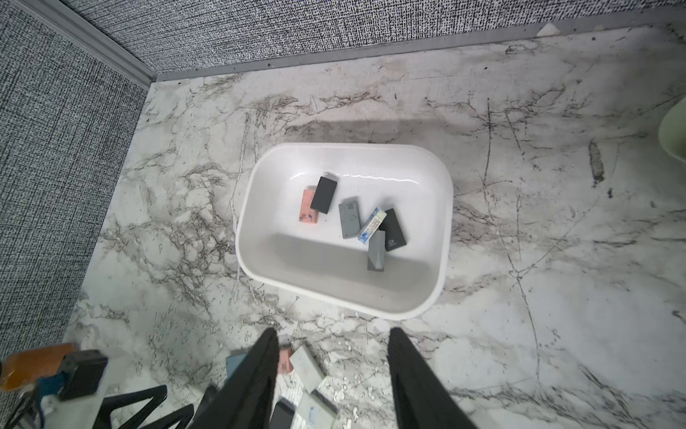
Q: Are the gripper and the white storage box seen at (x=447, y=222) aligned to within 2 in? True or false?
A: false
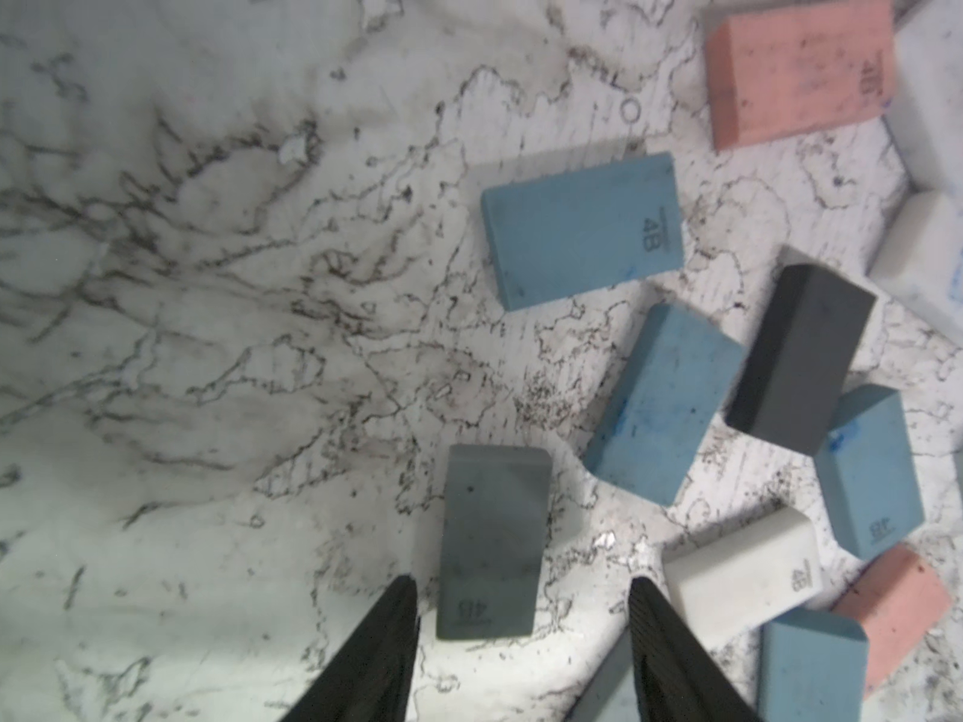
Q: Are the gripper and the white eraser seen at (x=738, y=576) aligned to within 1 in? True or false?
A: false
